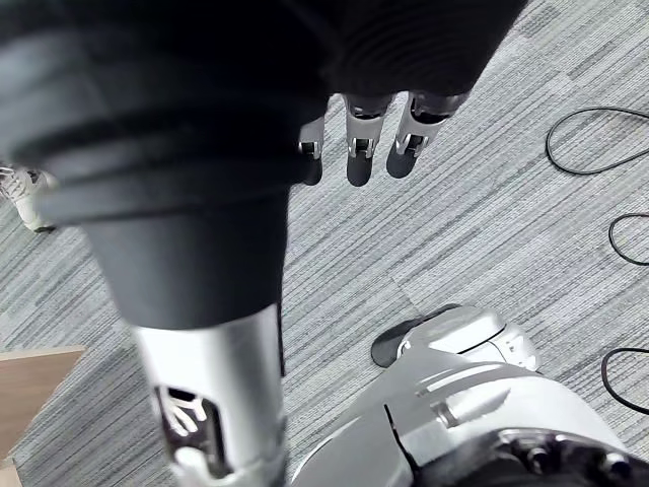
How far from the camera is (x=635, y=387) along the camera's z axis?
48.8cm

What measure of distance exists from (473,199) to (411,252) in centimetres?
15.2

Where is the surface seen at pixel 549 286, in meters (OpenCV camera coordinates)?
(0.415, 0.055, 0.539)

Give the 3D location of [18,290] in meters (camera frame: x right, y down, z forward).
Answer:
(-0.831, 0.097, 0.837)

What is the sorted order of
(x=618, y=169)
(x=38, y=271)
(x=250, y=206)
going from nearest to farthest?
(x=250, y=206) → (x=618, y=169) → (x=38, y=271)

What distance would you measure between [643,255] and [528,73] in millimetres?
391

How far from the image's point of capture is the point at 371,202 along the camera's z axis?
623 mm

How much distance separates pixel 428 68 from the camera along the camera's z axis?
0.217 ft

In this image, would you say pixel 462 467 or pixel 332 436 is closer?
pixel 462 467

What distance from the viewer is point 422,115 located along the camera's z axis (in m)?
0.127

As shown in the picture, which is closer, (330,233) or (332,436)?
(332,436)

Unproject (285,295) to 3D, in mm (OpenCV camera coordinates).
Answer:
(-65, 85, 646)

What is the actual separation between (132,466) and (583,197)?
1.088m

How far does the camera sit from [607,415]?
49.5cm

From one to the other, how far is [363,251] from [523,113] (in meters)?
0.402

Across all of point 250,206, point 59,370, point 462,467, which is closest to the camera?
point 250,206

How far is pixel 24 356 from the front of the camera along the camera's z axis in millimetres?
578

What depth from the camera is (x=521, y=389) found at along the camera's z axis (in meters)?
0.136

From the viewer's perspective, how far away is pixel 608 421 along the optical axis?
492 mm

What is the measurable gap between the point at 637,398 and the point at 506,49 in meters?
0.678

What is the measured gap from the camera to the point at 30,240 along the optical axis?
0.847 metres

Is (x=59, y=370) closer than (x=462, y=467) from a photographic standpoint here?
No

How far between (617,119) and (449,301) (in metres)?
0.450
